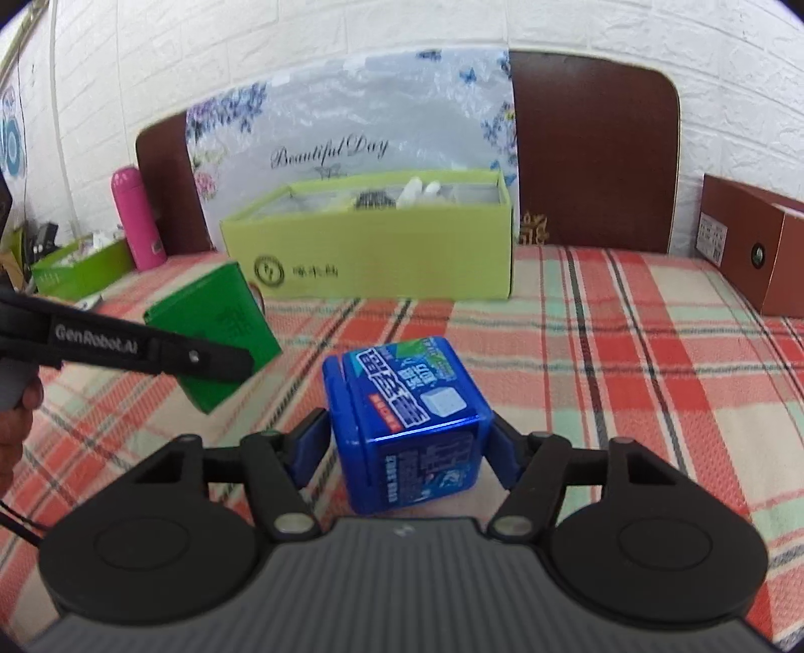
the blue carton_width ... 1.9 in
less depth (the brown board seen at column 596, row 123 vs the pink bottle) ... the brown board
